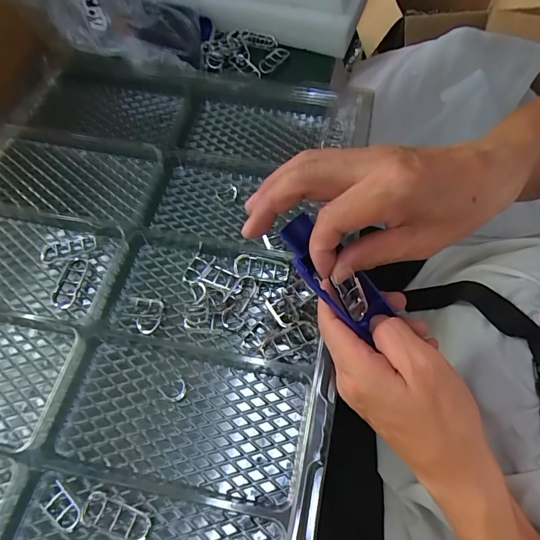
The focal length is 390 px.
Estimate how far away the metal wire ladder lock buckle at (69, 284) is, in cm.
37.1
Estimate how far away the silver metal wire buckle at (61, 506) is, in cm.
29.2
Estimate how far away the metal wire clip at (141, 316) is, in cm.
36.1
